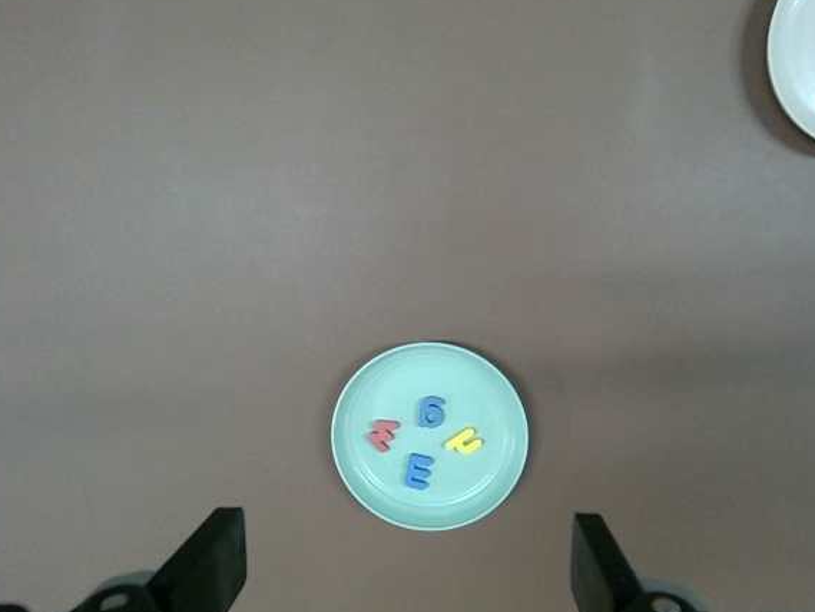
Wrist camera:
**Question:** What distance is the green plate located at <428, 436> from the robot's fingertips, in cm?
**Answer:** 42.1

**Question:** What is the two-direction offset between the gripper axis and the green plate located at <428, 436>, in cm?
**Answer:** 0.8 to the left and 8.6 down

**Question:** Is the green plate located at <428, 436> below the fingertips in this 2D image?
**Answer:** no

